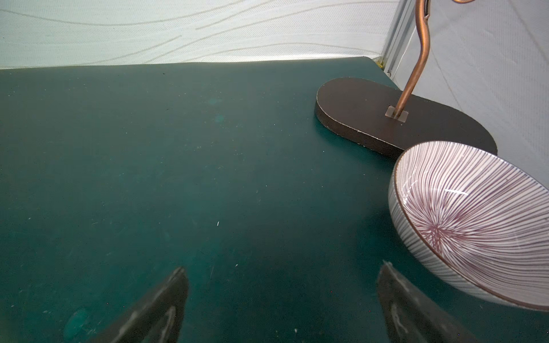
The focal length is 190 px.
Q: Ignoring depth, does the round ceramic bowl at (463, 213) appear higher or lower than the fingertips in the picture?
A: Higher.
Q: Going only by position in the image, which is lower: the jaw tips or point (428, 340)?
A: Point (428, 340).
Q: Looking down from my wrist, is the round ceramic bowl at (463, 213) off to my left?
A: No.
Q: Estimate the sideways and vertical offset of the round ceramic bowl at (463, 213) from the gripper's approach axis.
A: 0.162 metres to the right; 0.023 metres down.
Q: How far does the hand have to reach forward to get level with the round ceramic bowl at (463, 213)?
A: 0.075 metres.
